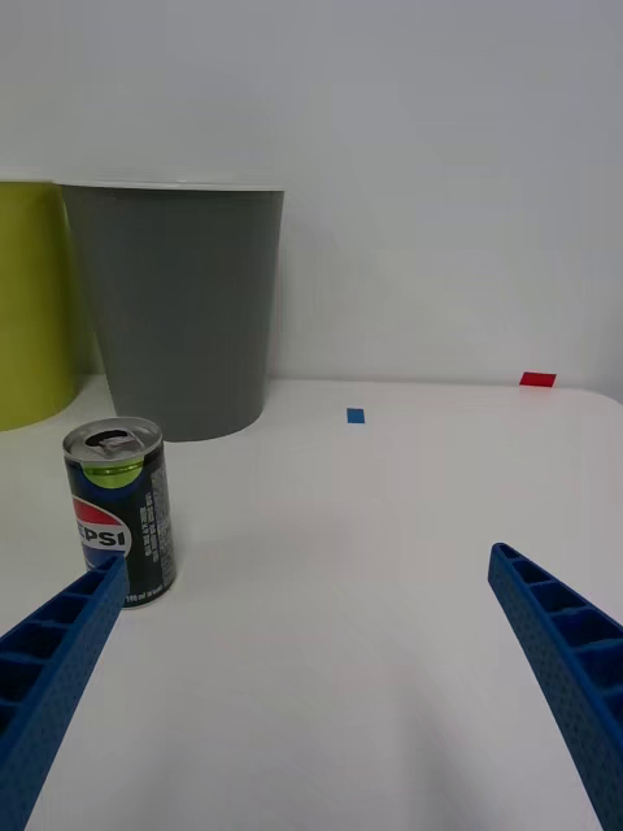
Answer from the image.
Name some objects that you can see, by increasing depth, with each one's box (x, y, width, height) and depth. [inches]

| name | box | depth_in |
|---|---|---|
| black pepsi can | [64, 418, 111, 190] | 10.3 |
| gray trash bin | [62, 183, 221, 257] | 16.3 |
| yellow-green trash bin | [0, 182, 75, 248] | 19.7 |
| blue tape square | [347, 408, 18, 17] | 22.1 |
| red tape piece | [519, 371, 38, 17] | 25.9 |

